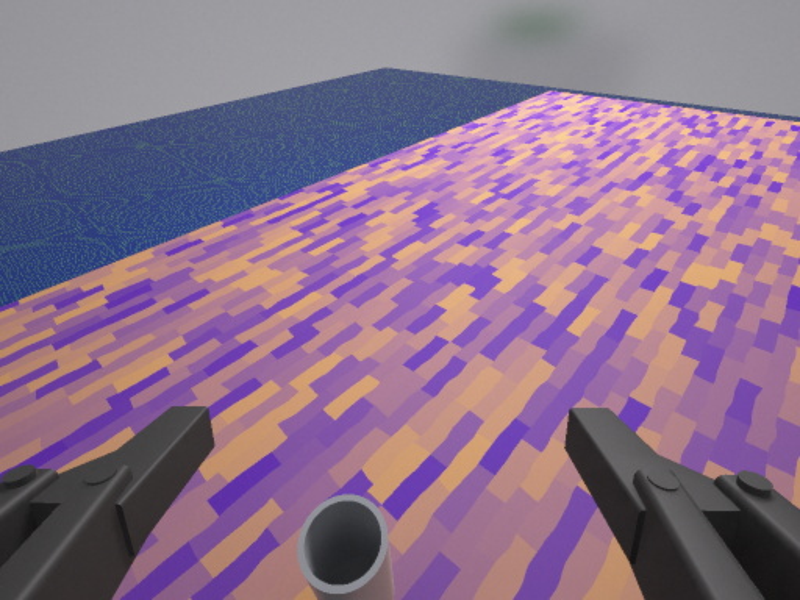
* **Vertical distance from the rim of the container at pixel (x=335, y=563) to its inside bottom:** 5.6 centimeters
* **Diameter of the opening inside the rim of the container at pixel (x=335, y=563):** 2.8 centimeters
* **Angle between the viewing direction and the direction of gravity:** 51°
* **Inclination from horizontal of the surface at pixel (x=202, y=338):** 0°
